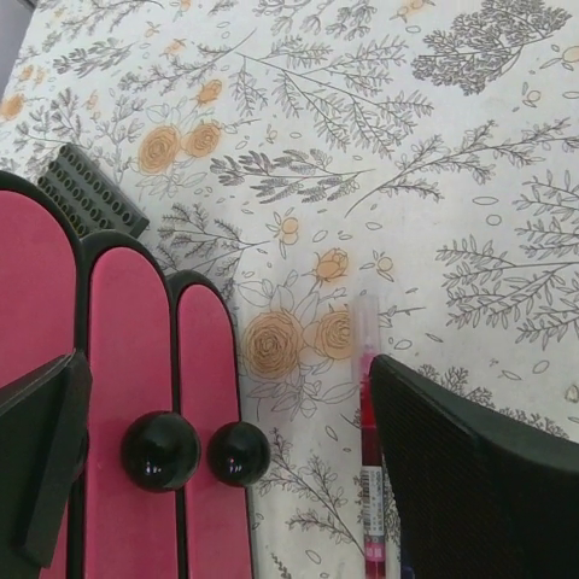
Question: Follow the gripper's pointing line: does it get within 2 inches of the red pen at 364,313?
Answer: no

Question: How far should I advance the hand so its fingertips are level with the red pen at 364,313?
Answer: approximately 3.2 inches

